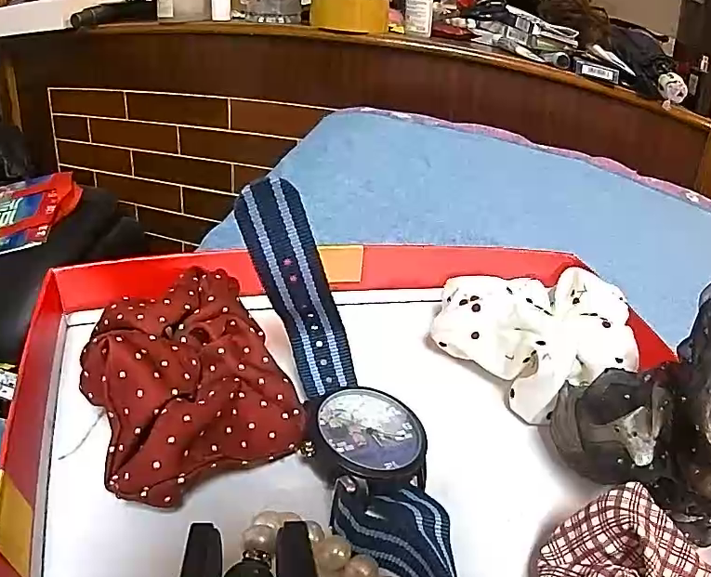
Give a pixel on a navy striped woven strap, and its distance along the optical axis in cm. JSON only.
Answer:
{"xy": [305, 299], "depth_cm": 18.5}

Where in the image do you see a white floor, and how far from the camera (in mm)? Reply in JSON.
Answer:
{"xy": [486, 467], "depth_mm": 190}

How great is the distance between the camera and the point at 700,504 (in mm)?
146

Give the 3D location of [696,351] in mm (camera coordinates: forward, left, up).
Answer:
(150, -104, -14)

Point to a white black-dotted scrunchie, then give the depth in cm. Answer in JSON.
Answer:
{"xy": [528, 329], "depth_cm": 20.7}

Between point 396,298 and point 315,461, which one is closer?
point 315,461

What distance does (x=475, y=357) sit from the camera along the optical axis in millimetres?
225

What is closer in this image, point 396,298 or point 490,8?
point 396,298

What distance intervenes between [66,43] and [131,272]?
33.26 inches

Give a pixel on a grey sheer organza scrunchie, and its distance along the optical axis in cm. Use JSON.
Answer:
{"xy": [708, 412], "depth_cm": 13.8}

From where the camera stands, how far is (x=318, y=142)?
20.24 inches

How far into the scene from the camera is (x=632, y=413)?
16.2cm

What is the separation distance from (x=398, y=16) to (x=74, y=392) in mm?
730

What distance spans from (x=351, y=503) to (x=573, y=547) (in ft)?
0.23

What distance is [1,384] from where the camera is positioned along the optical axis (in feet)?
2.12

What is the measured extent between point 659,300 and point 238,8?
0.68 m

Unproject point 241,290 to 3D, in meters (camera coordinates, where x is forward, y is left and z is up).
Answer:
(0.248, 0.050, 0.000)

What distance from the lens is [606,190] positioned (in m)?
0.52

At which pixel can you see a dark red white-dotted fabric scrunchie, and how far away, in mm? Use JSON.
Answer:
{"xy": [189, 385], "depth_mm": 165}

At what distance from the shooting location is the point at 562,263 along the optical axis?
297 millimetres

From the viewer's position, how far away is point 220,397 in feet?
0.54

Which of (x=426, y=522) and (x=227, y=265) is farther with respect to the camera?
(x=227, y=265)
